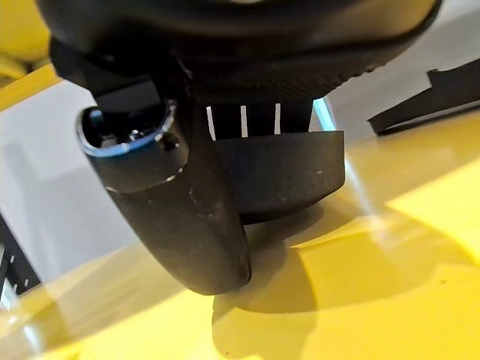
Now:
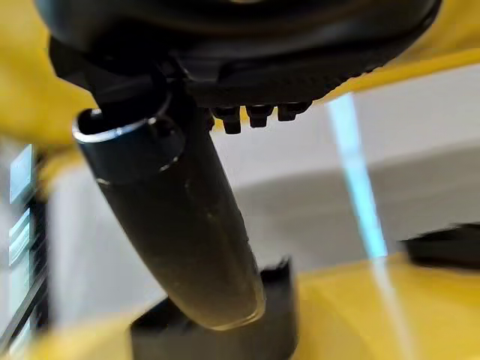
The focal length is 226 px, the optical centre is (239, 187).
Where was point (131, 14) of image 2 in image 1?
on the gripper
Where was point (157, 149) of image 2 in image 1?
on the gripper
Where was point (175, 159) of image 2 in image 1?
on the gripper
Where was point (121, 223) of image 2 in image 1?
on the gripper
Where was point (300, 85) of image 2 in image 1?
on the gripper
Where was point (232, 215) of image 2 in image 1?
on the gripper
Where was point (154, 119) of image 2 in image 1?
on the gripper
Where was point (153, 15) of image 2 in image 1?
on the gripper
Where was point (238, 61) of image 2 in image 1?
on the gripper
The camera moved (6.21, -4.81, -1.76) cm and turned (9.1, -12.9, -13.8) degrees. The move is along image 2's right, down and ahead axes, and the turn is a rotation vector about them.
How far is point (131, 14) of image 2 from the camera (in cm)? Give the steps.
Match in image 1: it moves with the camera, so can't triangulate
Depth by eye ≈ 3.9 cm
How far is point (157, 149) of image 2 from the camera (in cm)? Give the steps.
Match in image 1: it moves with the camera, so can't triangulate
Depth by eye ≈ 4.8 cm
